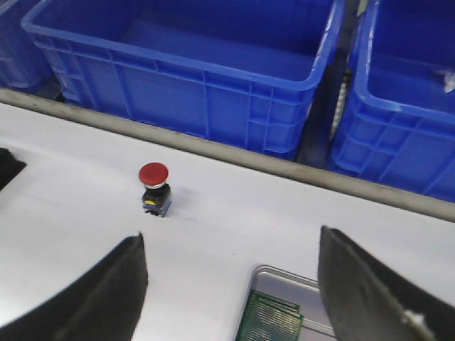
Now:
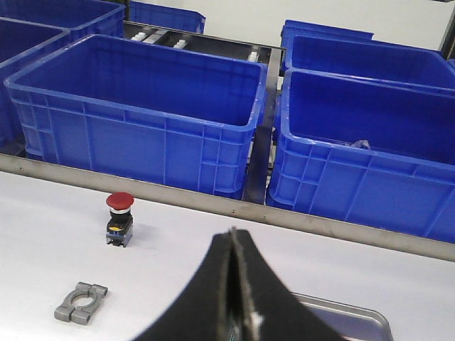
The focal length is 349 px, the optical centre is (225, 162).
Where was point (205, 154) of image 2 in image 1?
[253, 111]
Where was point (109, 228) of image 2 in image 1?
[144, 201]
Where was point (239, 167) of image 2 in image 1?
[295, 126]
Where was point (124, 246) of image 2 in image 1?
[163, 216]
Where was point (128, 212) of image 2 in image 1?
[163, 185]
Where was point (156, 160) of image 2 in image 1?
[198, 113]
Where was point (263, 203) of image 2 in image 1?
[322, 167]
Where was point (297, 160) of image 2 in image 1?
[372, 126]
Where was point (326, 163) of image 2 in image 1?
[412, 132]
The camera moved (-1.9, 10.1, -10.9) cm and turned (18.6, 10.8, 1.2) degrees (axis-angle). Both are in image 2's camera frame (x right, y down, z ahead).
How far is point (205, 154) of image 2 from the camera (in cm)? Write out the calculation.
Same point in image 1: (253, 111)
Lens distortion: small
Without the rotation = (253, 111) rotated by (-18.6, -10.8, -1.2) degrees = (187, 226)
Parallax in y = 226 − 154 = 72 px
Pixels from centre = 226 − 162 = 64 px
Depth = (focal length × move down − pixels from centre × move ahead) ÷ parallax = (349 × 10.1 − 64 × (-10.9)) ÷ 72 = (3524.9 − (-697.6)) ÷ 72 = 4222.5 ÷ 72 = 58.6 cm
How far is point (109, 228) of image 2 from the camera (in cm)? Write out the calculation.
Same point in image 1: (144, 201)
Lens distortion: small
Without the rotation = (144, 201) rotated by (-18.6, -10.8, -1.2) degrees = (60, 335)
Parallax in y = 335 − 228 = 107 px
Pixels from centre = 335 − 162 = 173 px
Depth = (focal length × move down − pixels from centre × move ahead) ÷ parallax = (349 × 10.1 − 173 × (-10.9)) ÷ 107 = (3524.9 − (-1885.7)) ÷ 107 = 5410.6 ÷ 107 = 50.6 cm
